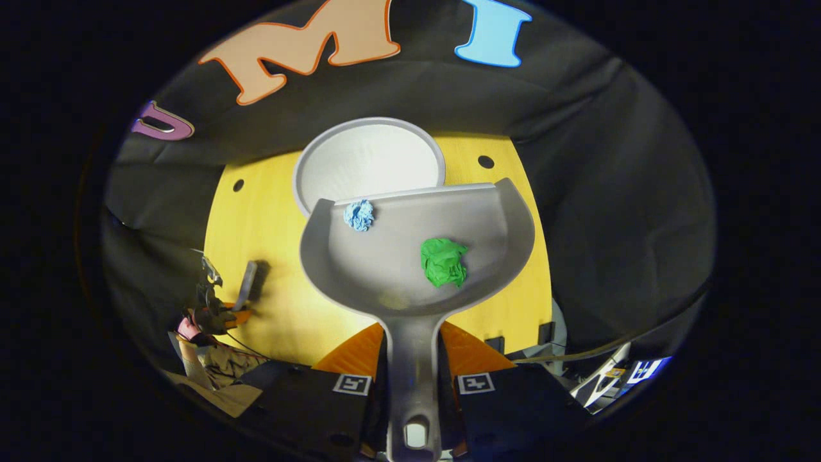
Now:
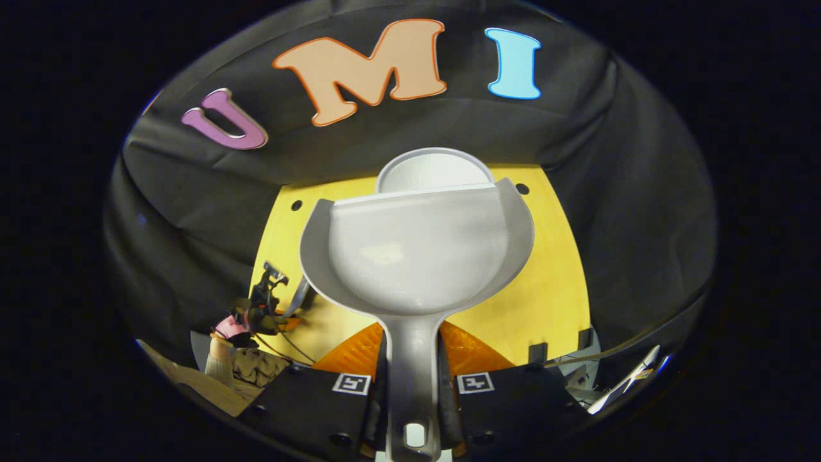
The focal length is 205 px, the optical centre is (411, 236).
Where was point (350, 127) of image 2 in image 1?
[282, 98]
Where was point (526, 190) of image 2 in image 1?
[490, 163]
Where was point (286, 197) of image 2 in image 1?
[228, 177]
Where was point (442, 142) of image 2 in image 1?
[394, 109]
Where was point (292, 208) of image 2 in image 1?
[234, 188]
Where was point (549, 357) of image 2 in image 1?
[506, 351]
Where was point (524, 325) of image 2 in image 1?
[480, 317]
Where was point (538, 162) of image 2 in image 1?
[508, 133]
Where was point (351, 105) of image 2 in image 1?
[280, 78]
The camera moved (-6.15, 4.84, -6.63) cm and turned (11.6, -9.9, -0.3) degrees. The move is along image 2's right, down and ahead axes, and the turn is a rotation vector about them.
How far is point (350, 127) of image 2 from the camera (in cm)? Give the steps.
Same point in image 1: (282, 98)
Lens distortion: too large to triangulate
Estimated depth ≈ 47.0 cm
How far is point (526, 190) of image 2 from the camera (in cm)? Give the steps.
Same point in image 1: (490, 163)
Lens distortion: too large to triangulate
Estimated depth ≈ 63.5 cm
